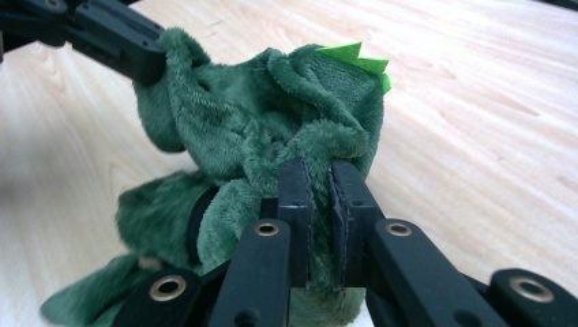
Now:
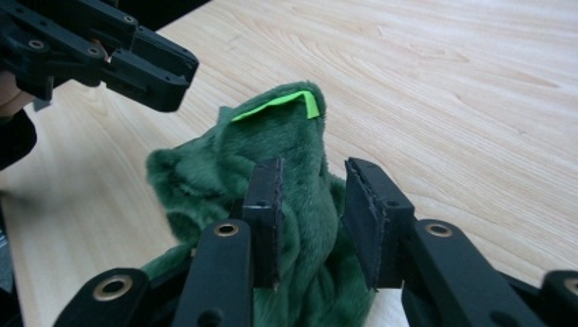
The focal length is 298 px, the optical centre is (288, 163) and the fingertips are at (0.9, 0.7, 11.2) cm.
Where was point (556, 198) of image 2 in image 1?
[528, 231]
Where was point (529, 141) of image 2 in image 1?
[507, 168]
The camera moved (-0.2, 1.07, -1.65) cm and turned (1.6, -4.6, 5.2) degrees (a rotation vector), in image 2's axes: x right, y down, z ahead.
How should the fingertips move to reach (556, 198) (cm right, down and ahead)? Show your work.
In image 1: (528, 231)
Lens distortion: small
Without the rotation = (528, 231) rotated by (-1.6, 4.6, -5.2) degrees = (578, 220)
Disparity in x = 578 - 556 = 22 px
Pixels from centre = 578 - 288 = 290 px
Depth = (focal length · move right - pixels from centre · move ahead) / disparity = (298 · (-0.2) - 290 · (-1.65)) / 22 = (-59.6 - (-478.5)) / 22 = 418.9 / 22 = 19.0 cm
Right of the camera ≈ 17.3 cm
Down from the camera ≈ 2.3 cm
Offset = (right, down, depth) - fingertips = (17.3, 2.3, 19.0) - (0.9, 0.7, 11.2) = (16.4, 1.6, 7.8) cm
Between the fingers? no
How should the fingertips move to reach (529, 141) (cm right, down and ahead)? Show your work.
In image 1: (507, 168)
Lens distortion: small
Without the rotation = (507, 168) rotated by (-1.6, 4.6, -5.2) degrees = (546, 155)
Disparity in x = 546 - 529 = 17 px
Pixels from centre = 546 - 288 = 258 px
Depth = (focal length · move right - pixels from centre · move ahead) / disparity = (298 · (-0.2) - 258 · (-1.65)) / 17 = (-59.6 - (-425.7)) / 17 = 366.1 / 17 = 21.5 cm
Right of the camera ≈ 17.6 cm
Down from the camera ≈ -1.6 cm
Offset = (right, down, depth) - fingertips = (17.6, -1.6, 21.5) - (0.9, 0.7, 11.2) = (16.7, -2.3, 10.3) cm
Between the fingers? no
